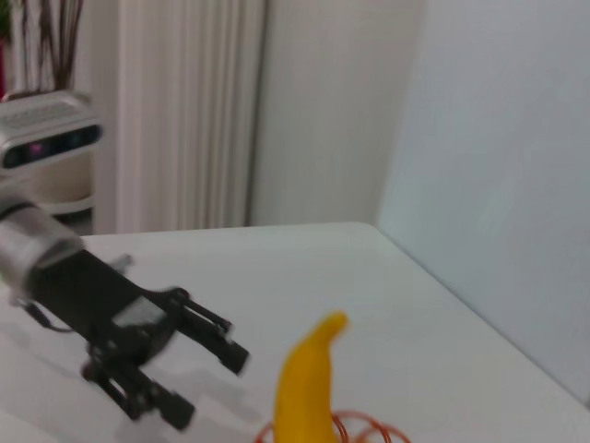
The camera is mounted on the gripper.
Q: camera to the spot at pixel [28, 247] distance pls
A: approximately 372 mm
Q: Is the spot at pixel [94, 330] located more distant from the camera compared to the spot at pixel [158, 47]?
A: no
Q: I wonder if the spot at pixel [117, 409] is further away from the camera than the spot at pixel [211, 242].
A: no
Q: The spot at pixel [348, 135] from the spot at pixel [211, 242], distance?
A: approximately 398 mm
Q: Estimate the camera's range to the spot at pixel [348, 135].
A: approximately 994 mm
